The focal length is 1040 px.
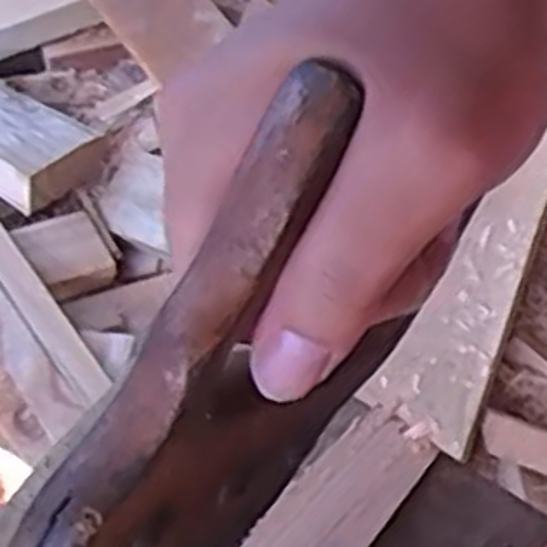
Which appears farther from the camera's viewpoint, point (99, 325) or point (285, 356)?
point (99, 325)

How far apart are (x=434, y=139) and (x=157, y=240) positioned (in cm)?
88.4

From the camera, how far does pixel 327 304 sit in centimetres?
22.7

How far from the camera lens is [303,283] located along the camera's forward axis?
23.0 centimetres

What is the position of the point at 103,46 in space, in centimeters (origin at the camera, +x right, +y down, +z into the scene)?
(-21.1, -28.2, 126.8)

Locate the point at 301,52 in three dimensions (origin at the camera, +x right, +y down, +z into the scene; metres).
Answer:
(0.006, -0.048, 0.225)

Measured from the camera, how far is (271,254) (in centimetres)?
22.8

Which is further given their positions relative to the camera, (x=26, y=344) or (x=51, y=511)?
(x=26, y=344)

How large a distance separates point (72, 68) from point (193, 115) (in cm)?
106.2

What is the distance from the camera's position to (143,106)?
1.195 meters

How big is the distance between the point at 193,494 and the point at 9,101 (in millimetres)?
969

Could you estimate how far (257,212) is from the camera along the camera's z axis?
22.5 centimetres

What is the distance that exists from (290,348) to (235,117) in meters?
0.054

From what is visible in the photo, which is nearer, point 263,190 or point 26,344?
point 263,190

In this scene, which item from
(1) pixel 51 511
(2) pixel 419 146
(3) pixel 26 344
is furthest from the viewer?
(3) pixel 26 344

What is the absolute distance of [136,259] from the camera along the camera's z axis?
1.090m

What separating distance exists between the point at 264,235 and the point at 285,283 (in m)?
0.013

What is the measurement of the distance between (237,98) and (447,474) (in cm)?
19.9

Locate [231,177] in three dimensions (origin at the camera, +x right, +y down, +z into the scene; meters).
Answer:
(-0.009, -0.022, 0.234)

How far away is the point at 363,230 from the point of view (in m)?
0.217

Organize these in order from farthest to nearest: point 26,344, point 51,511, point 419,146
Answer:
point 26,344 > point 51,511 > point 419,146

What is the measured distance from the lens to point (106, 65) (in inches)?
49.52

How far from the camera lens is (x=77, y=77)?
1.244 meters
